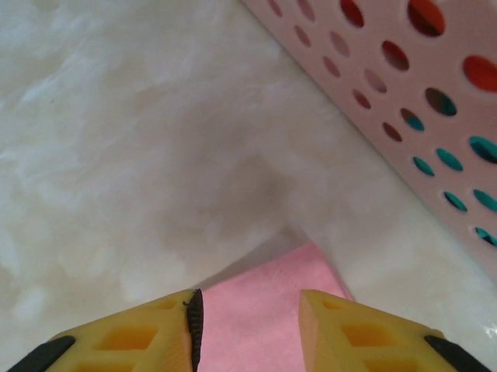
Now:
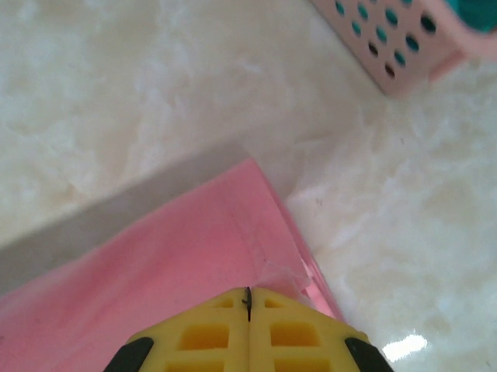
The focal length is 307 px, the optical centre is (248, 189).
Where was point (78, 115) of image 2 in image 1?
out of view
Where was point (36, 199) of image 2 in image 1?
out of view
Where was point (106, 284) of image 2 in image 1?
out of view
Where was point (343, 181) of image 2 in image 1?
out of view
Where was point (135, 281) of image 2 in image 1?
out of view
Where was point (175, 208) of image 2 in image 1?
out of view
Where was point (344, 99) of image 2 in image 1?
out of view
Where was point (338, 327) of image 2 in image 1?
on the gripper
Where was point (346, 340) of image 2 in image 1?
on the gripper
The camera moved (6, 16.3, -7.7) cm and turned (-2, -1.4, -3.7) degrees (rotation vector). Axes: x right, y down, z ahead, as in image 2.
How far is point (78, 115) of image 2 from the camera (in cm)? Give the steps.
Same point in image 1: out of view, so can't triangulate
Depth by eye ≈ 20.3 cm
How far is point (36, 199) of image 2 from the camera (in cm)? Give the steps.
Same point in image 1: out of view, so can't triangulate
Depth by eye ≈ 20.4 cm
